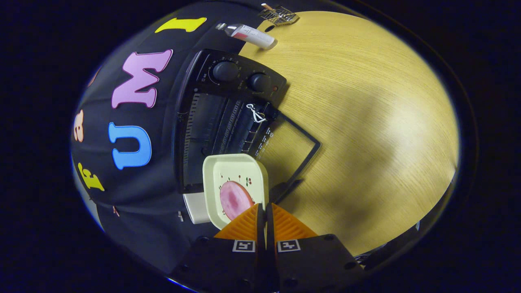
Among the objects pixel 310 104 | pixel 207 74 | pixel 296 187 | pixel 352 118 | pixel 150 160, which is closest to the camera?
pixel 207 74

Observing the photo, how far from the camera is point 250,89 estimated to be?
20.1 cm

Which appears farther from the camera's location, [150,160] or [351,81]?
[150,160]

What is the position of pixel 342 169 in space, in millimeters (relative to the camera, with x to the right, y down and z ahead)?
(129, 34, 193)

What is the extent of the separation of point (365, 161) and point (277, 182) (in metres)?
0.202

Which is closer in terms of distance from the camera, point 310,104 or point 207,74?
point 207,74

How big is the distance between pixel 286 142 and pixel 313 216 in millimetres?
191

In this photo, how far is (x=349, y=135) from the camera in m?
0.179

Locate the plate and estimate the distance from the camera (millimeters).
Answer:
[234,179], 196 millimeters

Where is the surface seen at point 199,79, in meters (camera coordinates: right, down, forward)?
(-0.091, -0.117, 0.143)

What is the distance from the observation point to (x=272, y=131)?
1.012 feet

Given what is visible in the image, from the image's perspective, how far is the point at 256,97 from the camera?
22.4 centimetres

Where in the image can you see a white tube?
[252, 36]

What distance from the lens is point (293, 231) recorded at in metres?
0.085

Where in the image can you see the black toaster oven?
(228, 118)

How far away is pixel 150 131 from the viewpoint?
0.519 meters

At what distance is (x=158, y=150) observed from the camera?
0.607 m

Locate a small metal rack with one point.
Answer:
(278, 14)

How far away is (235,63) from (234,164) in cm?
17.9

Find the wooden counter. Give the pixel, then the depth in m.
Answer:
(366, 122), 0.153 m

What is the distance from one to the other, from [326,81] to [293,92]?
82mm

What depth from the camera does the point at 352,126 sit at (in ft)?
0.568
